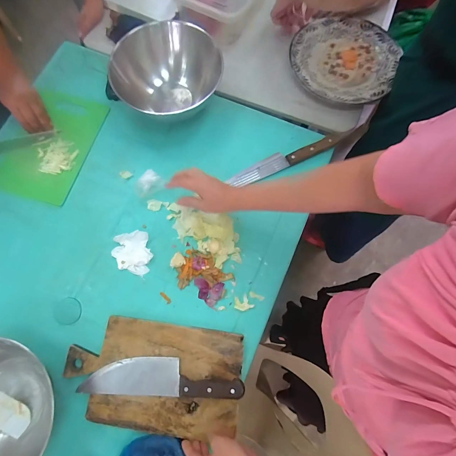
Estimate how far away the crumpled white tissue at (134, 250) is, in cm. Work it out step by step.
Edge pixels: (136, 230), (136, 275)
Actual size parallel to the image plane ≈ 9.5 cm
Size in the image = 275 - 230 = 45 px
Focal length ≈ 260 px
Distance = focal length · actual size / size in the image = 260 · 9.5 / 45 = 54.9 cm
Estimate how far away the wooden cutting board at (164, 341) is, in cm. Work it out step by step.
Edge pixels: (63, 375), (238, 401)
Actual size parallel to the image plane ≈ 33.3 cm
Size in the image = √((238 - 63)² + (401 - 375)²) = 177 px
Distance = focal length · actual size / size in the image = 260 · 33.3 / 177 = 48.9 cm
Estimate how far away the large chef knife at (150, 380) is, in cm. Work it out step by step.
Edge pixels: (78, 386), (244, 391)
Actual size parallel to the image plane ≈ 30.3 cm
Size in the image = √((244 - 78)² + (391 - 386)²) = 166 px
Distance = focal length · actual size / size in the image = 260 · 30.3 / 166 = 47.5 cm
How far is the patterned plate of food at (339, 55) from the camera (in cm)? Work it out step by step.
Edge pixels: (289, 54), (402, 54)
Actual size parallel to the image plane ≈ 28.2 cm
Size in the image = 402 - 289 = 113 px
Distance = focal length · actual size / size in the image = 260 · 28.2 / 113 = 64.9 cm
